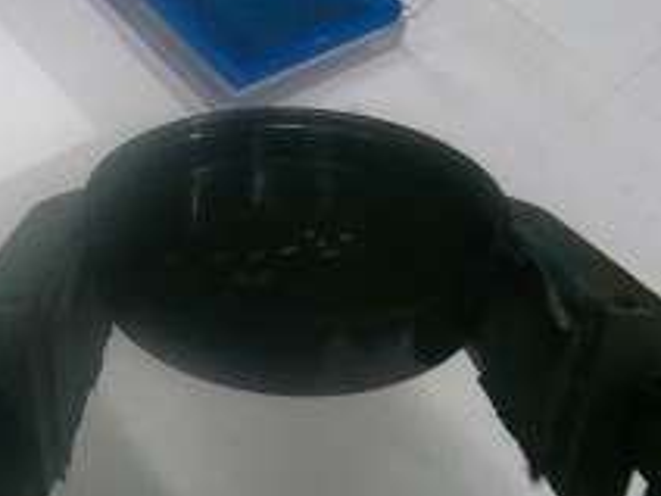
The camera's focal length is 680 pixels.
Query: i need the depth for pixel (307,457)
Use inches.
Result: 6.4 inches.
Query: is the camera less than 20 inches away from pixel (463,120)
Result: Yes.
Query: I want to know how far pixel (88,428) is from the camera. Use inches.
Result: 5.8 inches.
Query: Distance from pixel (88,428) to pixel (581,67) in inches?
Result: 9.6 inches.
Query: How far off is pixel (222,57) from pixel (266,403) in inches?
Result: 4.2 inches.
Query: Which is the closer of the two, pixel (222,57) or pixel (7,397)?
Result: Pixel (7,397).
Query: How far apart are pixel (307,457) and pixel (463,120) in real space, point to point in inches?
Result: 5.5 inches.
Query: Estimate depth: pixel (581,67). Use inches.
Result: 11.6 inches.
